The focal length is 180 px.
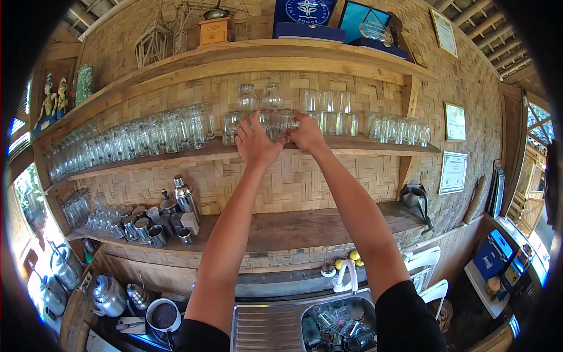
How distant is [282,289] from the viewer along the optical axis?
29.00 inches

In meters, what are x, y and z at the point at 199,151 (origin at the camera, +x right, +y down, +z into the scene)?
(-0.237, -0.092, 0.468)

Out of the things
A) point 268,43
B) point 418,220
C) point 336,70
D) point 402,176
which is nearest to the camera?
point 268,43

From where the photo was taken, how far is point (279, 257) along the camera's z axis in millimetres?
792

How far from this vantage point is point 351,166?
0.680m

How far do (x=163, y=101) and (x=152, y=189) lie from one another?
14.59 inches

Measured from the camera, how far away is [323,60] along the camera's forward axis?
0.505 meters

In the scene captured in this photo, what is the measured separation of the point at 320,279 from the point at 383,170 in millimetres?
566

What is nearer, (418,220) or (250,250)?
(250,250)

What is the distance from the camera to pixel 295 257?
31.50 inches

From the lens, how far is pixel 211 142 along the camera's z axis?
52.8 cm

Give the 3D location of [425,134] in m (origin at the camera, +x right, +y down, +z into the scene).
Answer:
(0.542, -0.190, 0.513)

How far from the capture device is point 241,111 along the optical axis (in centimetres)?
54.9

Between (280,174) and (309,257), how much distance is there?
17.02 inches

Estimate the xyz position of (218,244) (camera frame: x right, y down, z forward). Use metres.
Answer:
(-0.102, 0.096, 0.260)

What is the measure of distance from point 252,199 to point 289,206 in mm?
384

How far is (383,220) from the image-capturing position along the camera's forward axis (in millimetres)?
274

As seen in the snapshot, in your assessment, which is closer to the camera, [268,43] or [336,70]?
[268,43]

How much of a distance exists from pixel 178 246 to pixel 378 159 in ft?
2.789

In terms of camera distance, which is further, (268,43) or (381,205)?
(381,205)

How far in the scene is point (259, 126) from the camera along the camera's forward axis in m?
0.414

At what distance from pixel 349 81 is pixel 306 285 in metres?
0.897

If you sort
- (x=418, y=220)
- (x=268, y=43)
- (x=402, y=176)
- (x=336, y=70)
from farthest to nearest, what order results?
1. (x=402, y=176)
2. (x=418, y=220)
3. (x=336, y=70)
4. (x=268, y=43)
